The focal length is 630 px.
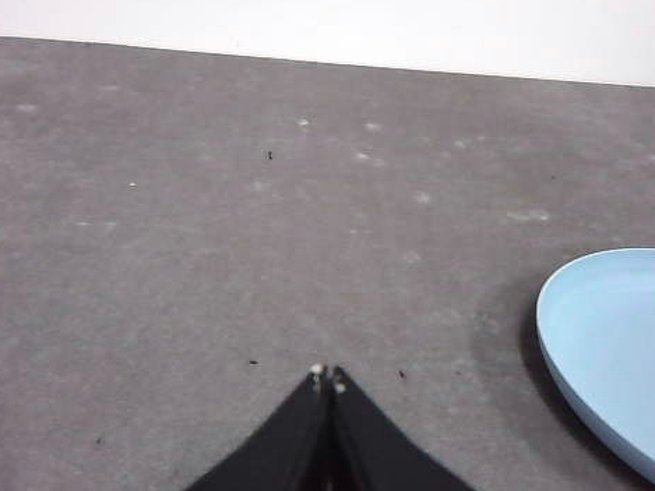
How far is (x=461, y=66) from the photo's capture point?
2.491 feet

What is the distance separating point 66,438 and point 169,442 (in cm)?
4.2

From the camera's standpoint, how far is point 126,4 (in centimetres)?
70.8

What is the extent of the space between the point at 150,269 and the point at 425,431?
0.182m

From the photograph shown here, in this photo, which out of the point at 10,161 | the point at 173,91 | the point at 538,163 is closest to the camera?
the point at 10,161

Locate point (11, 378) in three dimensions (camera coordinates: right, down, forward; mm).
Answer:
(-141, 60, 284)

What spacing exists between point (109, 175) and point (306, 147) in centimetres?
16.2

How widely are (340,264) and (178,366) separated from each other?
12.7 centimetres

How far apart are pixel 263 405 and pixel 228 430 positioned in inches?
0.81

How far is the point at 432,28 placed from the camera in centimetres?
73.5

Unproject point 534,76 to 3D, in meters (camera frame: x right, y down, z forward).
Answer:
(0.248, -0.204, 0.769)

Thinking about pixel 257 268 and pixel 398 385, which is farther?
pixel 257 268

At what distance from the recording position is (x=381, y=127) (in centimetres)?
59.0

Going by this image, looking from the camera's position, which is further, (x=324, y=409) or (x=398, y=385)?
(x=398, y=385)

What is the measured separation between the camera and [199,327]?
0.325 metres

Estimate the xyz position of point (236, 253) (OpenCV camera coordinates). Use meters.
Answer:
(-0.056, 0.005, 0.388)

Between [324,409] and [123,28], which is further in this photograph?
[123,28]

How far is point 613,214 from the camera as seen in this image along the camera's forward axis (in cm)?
48.6

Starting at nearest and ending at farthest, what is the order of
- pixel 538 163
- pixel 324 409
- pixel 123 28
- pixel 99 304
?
1. pixel 324 409
2. pixel 99 304
3. pixel 538 163
4. pixel 123 28

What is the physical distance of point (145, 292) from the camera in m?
0.346

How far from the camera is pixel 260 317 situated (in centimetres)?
33.7

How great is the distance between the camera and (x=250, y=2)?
0.712 metres

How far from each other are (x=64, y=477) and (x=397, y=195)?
0.306 m
